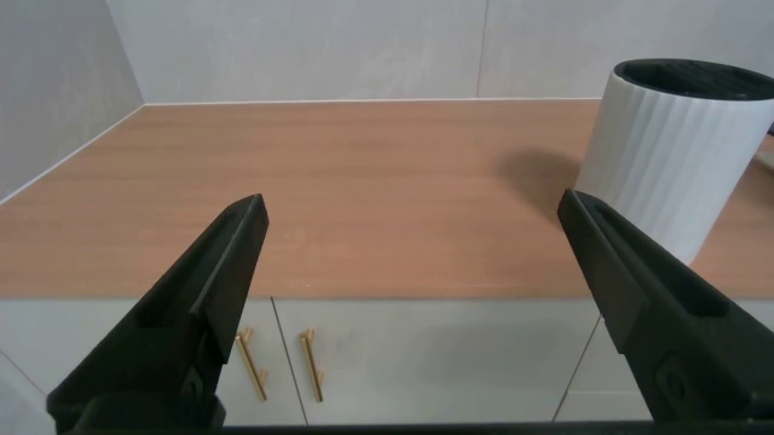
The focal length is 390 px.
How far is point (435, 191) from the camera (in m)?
0.53
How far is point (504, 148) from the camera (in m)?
0.65
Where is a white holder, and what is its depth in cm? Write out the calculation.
Position in the image: (671, 144)
Opposite edges: (603, 98), (740, 177)
Size in pixels = sqrt((740 - 603)^2 + (177 - 98)^2) = 158 px
True size ≈ 13.7 cm
Distance = focal length * true size / size in pixels = 390 * 13.7 / 158 = 33.8 cm
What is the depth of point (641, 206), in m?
0.37
